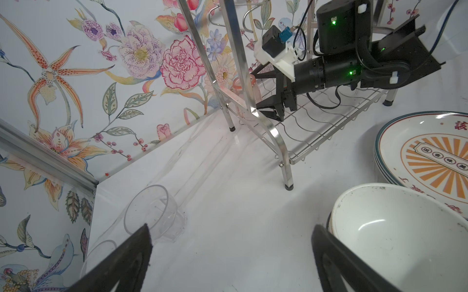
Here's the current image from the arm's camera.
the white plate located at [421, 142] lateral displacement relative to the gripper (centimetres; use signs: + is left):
-34.2
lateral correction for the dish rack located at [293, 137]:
right
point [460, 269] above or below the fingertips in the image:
below
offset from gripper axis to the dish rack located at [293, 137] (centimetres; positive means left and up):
[-15.6, -8.4]
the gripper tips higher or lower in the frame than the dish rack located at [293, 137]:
lower
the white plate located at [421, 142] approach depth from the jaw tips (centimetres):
19.6
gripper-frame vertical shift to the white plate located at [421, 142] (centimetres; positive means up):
-4.5
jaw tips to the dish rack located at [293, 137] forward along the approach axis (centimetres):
30.3
